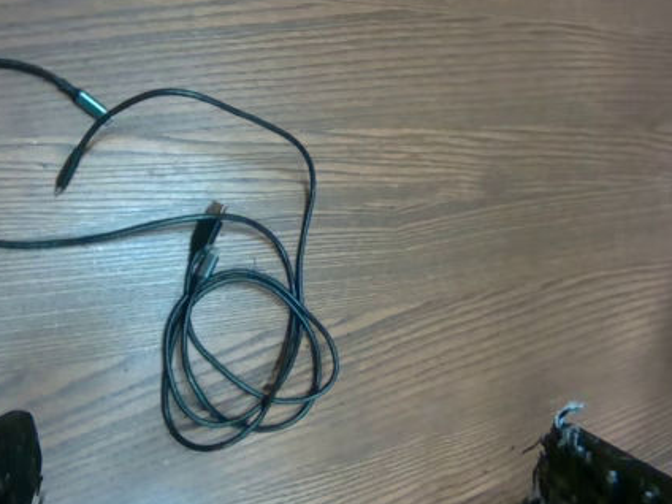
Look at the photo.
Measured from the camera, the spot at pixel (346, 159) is 463 mm away.
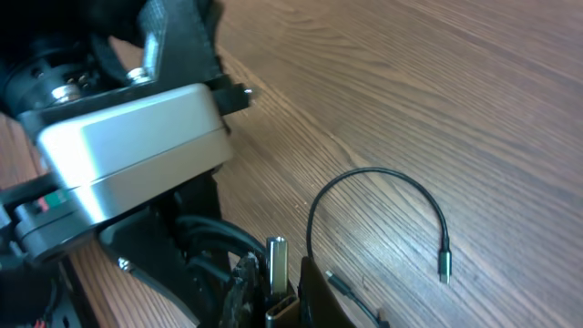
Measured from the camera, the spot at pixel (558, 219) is 276 mm away.
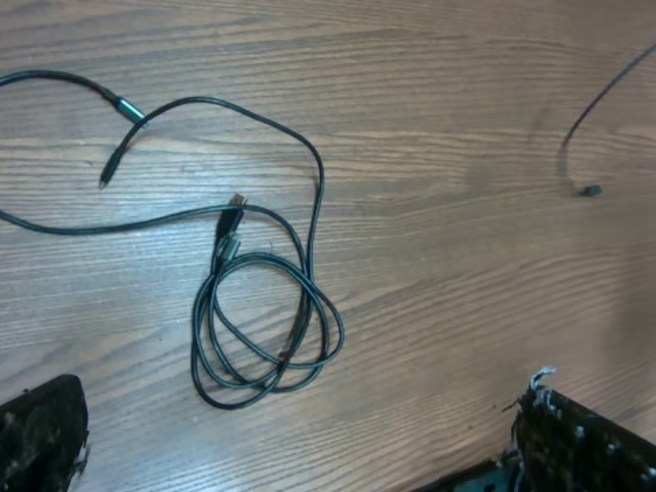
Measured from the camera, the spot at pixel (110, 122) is 369 mm away.
